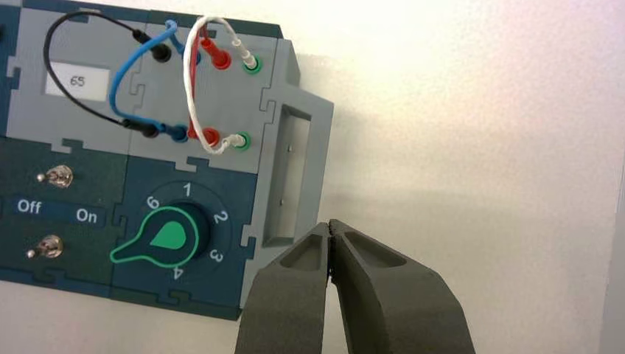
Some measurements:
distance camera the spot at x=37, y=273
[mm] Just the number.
236
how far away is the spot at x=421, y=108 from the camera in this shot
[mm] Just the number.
308
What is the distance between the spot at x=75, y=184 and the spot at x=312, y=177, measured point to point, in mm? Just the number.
180
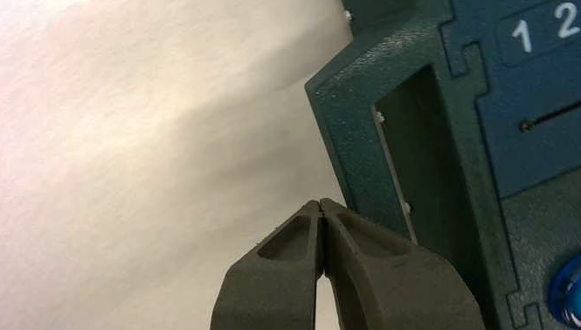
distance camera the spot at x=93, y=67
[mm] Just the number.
186
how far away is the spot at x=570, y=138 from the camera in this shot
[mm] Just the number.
129
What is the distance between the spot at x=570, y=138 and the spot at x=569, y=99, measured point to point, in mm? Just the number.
14
